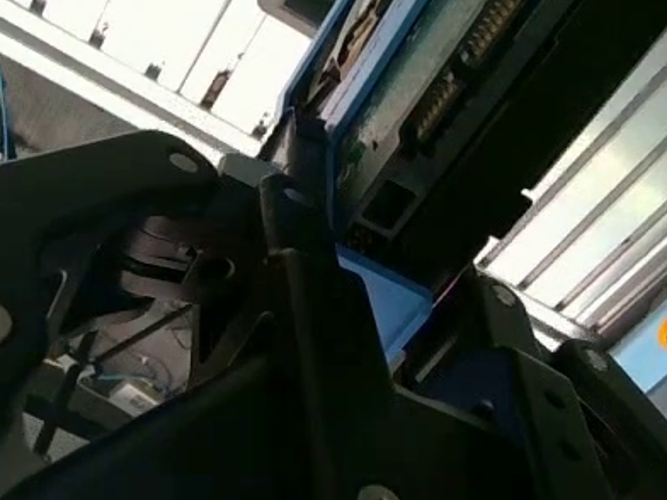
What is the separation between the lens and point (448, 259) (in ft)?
0.432

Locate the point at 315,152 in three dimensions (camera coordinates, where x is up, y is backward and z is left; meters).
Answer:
(0.022, -0.148, 0.004)

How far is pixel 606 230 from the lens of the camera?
50.8 centimetres

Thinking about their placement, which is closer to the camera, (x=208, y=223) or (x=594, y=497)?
(x=594, y=497)

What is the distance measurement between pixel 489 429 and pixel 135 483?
0.165 ft

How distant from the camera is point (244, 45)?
0.429 metres

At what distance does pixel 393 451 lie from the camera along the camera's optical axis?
0.073 m

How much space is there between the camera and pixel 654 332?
0.514 meters

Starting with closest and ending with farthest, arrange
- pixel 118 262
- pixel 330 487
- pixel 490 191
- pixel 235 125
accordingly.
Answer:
pixel 330 487 → pixel 118 262 → pixel 490 191 → pixel 235 125

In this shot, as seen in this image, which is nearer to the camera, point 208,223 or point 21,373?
point 21,373

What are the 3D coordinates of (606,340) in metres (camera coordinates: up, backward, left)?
(-0.075, -0.567, -0.227)

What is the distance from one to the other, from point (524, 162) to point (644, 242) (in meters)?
0.442

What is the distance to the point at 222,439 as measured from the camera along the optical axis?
72mm

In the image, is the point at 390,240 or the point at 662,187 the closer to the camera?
the point at 390,240

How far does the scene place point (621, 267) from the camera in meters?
0.527

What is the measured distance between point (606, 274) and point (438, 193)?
1.476ft

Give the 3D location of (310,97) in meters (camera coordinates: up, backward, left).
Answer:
(0.044, -0.195, 0.007)

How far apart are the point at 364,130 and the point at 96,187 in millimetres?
66

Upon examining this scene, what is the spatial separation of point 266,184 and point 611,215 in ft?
1.443

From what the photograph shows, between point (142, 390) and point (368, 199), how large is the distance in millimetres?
1709

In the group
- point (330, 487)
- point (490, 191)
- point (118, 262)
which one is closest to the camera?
point (330, 487)

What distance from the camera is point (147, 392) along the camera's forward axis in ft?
5.653

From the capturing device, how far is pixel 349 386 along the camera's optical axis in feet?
0.257
